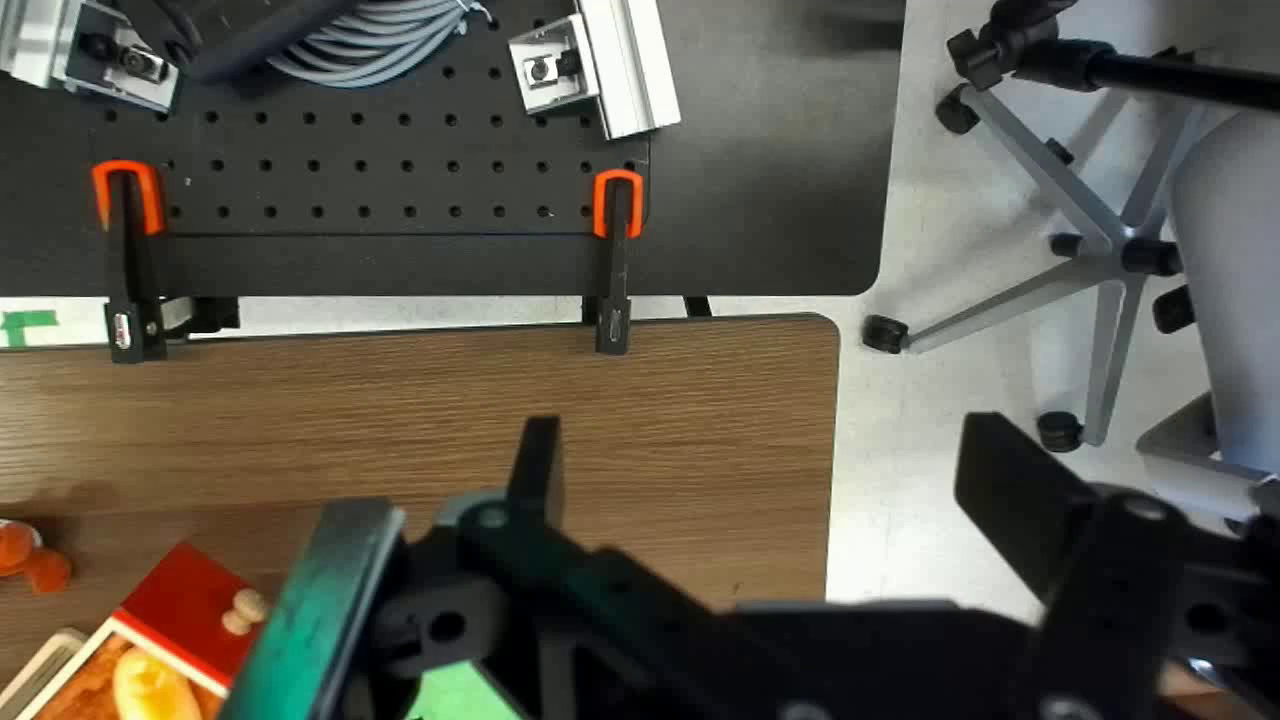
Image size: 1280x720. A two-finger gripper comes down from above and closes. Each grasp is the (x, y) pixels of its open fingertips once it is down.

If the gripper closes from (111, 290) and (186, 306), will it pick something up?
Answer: Yes

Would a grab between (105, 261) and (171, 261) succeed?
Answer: Yes

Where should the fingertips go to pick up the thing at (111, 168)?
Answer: [[84, 236], [195, 296]]

